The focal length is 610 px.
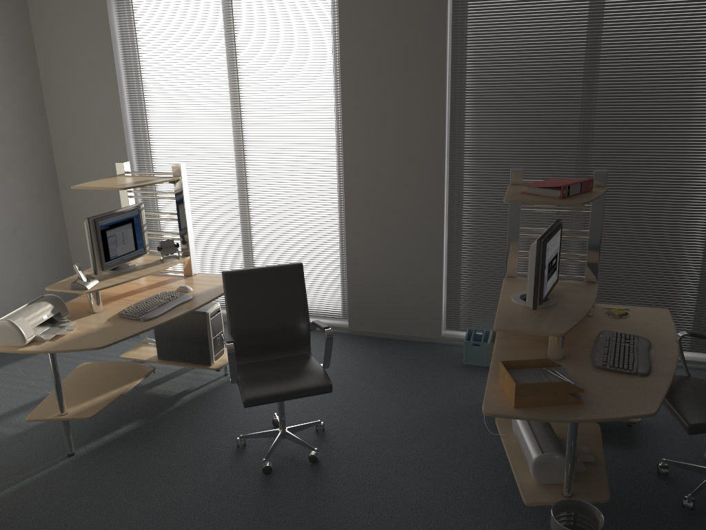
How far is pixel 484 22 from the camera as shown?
14.1 ft

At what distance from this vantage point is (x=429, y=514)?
3090 millimetres

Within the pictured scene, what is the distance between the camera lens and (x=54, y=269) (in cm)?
572

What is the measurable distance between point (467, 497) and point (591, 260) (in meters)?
1.57

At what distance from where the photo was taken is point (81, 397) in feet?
12.4

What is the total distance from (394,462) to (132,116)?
381 cm

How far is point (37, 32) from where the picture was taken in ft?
17.4

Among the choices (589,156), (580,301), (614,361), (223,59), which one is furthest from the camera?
(223,59)

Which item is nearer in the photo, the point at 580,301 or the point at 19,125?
the point at 580,301

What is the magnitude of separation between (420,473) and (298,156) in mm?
2723

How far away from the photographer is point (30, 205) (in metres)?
5.41

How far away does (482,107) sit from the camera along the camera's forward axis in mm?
4476

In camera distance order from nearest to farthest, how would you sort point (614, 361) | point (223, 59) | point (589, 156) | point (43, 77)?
point (614, 361) < point (589, 156) < point (223, 59) < point (43, 77)

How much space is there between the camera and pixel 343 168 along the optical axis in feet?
15.9

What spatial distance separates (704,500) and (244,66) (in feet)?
14.3

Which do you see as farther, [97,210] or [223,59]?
[97,210]

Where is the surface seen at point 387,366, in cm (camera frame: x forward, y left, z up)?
(466, -26, -77)

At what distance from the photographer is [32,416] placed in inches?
140

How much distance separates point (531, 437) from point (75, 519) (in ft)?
7.66

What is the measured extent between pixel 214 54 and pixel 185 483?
11.2ft

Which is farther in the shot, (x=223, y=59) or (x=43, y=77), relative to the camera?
(x=43, y=77)

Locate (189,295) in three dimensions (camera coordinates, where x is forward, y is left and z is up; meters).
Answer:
(4.09, 1.10, -0.21)

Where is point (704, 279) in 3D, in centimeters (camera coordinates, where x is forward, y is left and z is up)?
(438, -252, -11)
